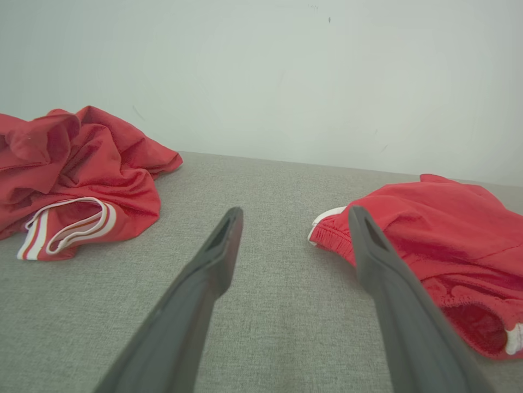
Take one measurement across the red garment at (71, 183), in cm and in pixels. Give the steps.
True size ≈ 11.5 cm
Endpoints: (67, 112), (76, 250)
Size in the image = sqrt((76 - 67)^2 + (250 - 112)^2) = 138 px
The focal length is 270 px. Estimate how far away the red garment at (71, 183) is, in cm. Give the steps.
Distance from the camera = focal length * true size / size in the image = 270 * 11.5 / 138 = 22.5 cm
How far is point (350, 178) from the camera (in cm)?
42.0
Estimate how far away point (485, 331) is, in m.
0.20
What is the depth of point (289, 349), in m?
0.18
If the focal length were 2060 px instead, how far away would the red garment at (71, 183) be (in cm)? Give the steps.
Distance from the camera = focal length * true size / size in the image = 2060 * 11.5 / 138 = 171.7 cm
